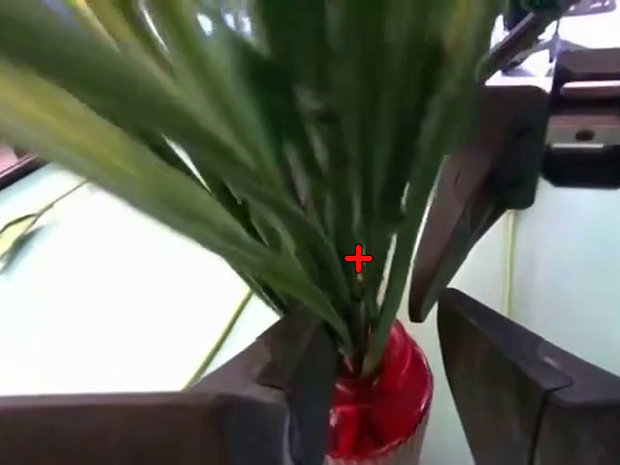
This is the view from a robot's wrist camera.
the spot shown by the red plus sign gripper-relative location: Left: 0.01 metres, up: 0.02 metres and back: 0.02 metres
